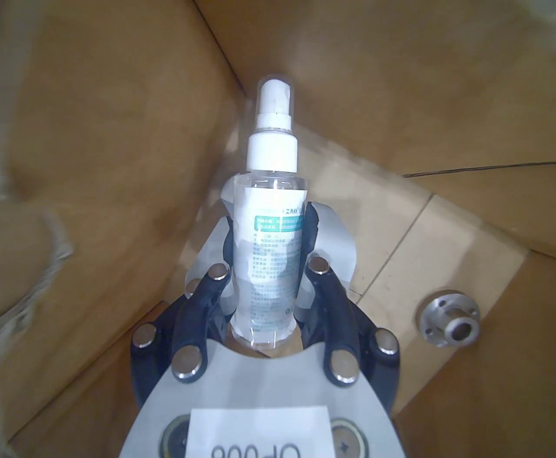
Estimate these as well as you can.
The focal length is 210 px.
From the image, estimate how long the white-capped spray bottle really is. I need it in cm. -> 15.6 cm.
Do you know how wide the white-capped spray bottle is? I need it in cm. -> 3.8 cm.
